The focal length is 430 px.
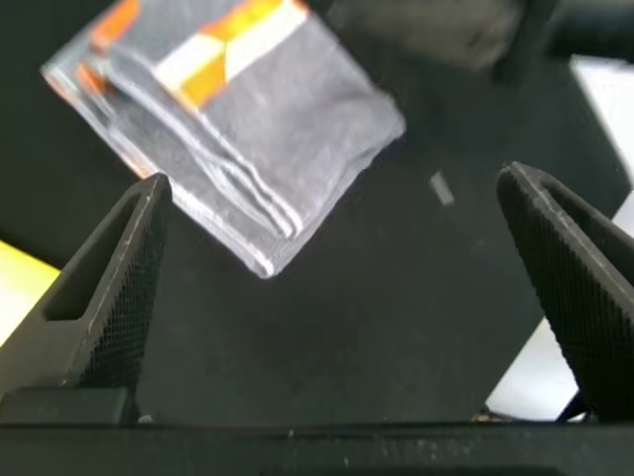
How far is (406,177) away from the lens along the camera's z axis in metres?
0.394

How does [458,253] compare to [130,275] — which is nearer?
[130,275]

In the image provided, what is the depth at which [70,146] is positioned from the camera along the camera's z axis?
25.0 cm

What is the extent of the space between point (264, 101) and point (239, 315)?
15.4cm

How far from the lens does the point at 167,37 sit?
0.285 meters

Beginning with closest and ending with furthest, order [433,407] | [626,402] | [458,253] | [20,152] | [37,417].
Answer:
[37,417]
[626,402]
[20,152]
[433,407]
[458,253]

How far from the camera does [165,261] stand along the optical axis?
26.9 centimetres

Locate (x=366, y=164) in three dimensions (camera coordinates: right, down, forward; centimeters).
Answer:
(4.0, -6.1, 36.2)

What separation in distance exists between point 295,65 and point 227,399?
248mm

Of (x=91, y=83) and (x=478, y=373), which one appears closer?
(x=91, y=83)

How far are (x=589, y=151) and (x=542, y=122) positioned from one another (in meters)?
0.092

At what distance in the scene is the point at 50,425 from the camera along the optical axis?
2.30 inches

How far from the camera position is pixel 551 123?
1.755ft

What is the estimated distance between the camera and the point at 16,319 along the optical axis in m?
0.191

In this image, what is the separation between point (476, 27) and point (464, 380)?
0.295 m

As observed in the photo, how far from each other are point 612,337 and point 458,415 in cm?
32.3

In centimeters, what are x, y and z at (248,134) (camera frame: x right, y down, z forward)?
(-4.8, -7.3, 29.7)

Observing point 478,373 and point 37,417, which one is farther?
point 478,373

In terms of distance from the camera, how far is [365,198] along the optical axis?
0.365 meters

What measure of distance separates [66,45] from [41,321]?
0.258 metres

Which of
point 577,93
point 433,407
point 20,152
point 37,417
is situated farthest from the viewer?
point 577,93

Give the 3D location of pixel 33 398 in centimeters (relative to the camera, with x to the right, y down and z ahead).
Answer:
(-4.4, 2.5, 6.2)

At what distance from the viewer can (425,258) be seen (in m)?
0.389
